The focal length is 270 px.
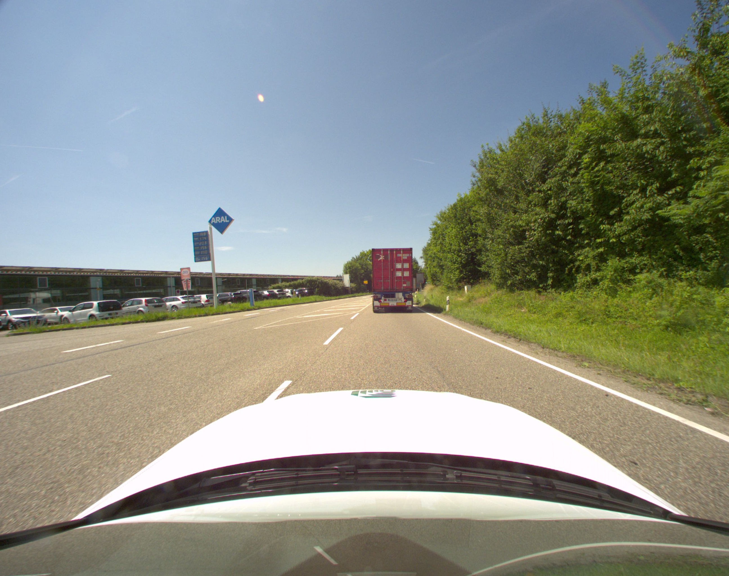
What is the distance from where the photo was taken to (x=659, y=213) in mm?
7491

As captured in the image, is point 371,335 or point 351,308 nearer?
point 371,335

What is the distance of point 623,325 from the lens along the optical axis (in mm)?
7498

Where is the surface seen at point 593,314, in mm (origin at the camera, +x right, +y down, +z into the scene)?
(7146, 870, 8726)

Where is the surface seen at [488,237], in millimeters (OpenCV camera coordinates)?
(7667, -3102, 17575)

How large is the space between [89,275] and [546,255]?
129ft

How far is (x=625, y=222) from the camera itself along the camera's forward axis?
808 cm

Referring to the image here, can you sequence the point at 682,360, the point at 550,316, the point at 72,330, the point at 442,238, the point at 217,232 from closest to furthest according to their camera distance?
1. the point at 682,360
2. the point at 550,316
3. the point at 72,330
4. the point at 217,232
5. the point at 442,238

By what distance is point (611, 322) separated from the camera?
794 cm

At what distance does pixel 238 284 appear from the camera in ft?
167

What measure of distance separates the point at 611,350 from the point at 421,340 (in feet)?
13.4

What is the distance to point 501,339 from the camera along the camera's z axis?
811 centimetres

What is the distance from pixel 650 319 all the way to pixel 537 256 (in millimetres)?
6058

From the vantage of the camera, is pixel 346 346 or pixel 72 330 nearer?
pixel 346 346

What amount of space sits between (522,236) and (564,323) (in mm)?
5546

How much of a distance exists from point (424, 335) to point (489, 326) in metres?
2.77

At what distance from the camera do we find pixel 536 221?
11559mm

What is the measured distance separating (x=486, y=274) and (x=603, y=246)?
1171 cm

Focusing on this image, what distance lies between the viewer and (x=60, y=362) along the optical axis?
6.42 metres

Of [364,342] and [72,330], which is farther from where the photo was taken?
[72,330]

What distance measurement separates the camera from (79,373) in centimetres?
531

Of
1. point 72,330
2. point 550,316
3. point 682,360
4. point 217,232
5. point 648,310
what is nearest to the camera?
point 682,360

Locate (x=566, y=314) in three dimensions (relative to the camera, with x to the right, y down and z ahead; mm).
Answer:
(7099, 1008, 9812)
